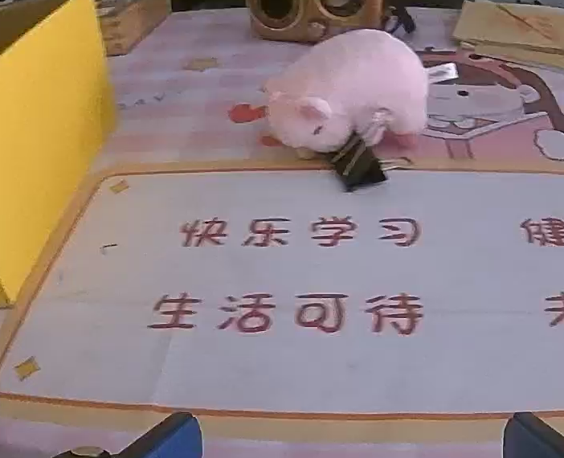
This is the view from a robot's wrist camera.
Guess how far the point at (x=414, y=74) is from the lens.
36.8 centimetres

Is the point at (x=287, y=170) less than 70 centimetres from the camera? Answer yes or no.
yes

How far is the point at (x=79, y=334) from the point at (x=128, y=374)?
4.1 centimetres

ok so the point at (x=90, y=2) and the point at (x=79, y=334), which one is further away from the camera in this shot
the point at (x=90, y=2)

I'd like to know the distance between the point at (x=353, y=128) and the point at (x=21, y=382).
24.4 centimetres

What distance separates the point at (x=21, y=382) from the camera?
27.0 centimetres

What's the z-distance of the point at (x=353, y=128) from the camera?
37.4 centimetres

Using depth, how far is the point at (x=90, y=2) from the point at (x=414, y=74)?
23.8 centimetres

